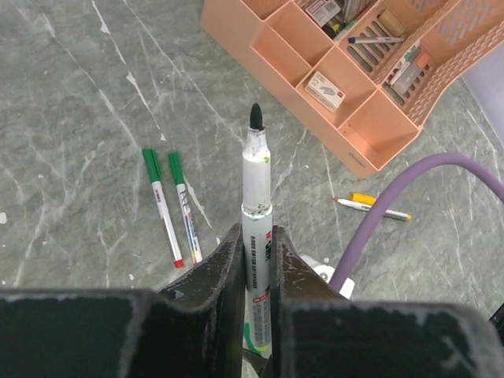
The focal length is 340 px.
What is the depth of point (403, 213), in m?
0.52
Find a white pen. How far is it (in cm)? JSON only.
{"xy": [257, 206], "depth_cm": 10.4}
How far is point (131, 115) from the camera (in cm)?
40.4
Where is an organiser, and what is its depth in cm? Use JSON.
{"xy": [266, 31], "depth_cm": 44.1}
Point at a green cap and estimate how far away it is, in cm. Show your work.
Pixel: (173, 157)
Opposite edges: (172, 152), (179, 183)
Size in pixels = √((179 − 172)² + (183 − 152)²) = 32 px
Actual size ≈ 3.8 cm
Distance = focal length × actual size ÷ size in pixels = 340 × 3.8 ÷ 32 = 40.4 cm
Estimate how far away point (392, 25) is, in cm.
61.6
